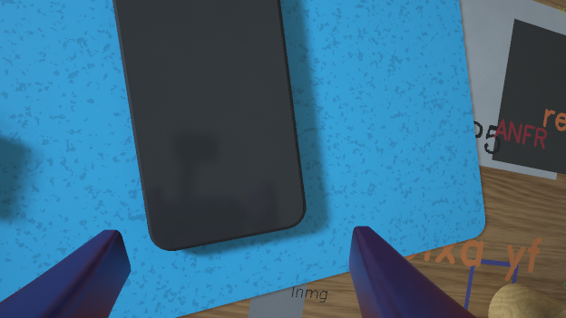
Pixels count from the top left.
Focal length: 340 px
| the phone at [210, 116] depth | 15.2 cm. |
| estimated 3D distance, the spot at [61, 73] to the phone at [210, 116] | 6.4 cm. |
| measured depth of the spot at [332, 247] | 17.6 cm. |
| depth margin the spot at [322, 81] over the spot at [61, 73] | 2.7 cm. |
| 3D distance between the spot at [28, 191] and the spot at [209, 293] | 8.9 cm. |
| camera range to the spot at [28, 191] | 14.3 cm. |
